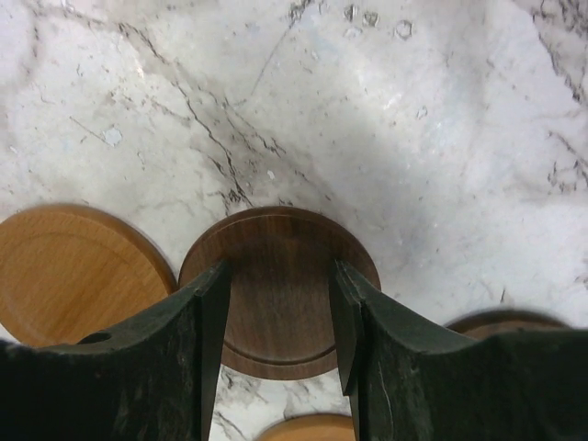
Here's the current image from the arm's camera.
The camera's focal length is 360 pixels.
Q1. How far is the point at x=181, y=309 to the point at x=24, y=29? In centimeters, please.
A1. 11.8

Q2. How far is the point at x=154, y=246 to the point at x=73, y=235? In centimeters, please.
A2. 3.4

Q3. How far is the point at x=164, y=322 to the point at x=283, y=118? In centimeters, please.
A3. 8.4

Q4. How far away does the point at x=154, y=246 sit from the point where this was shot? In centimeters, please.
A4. 15.9

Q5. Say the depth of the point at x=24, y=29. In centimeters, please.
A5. 12.7

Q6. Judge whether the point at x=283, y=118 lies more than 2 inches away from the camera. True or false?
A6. True.

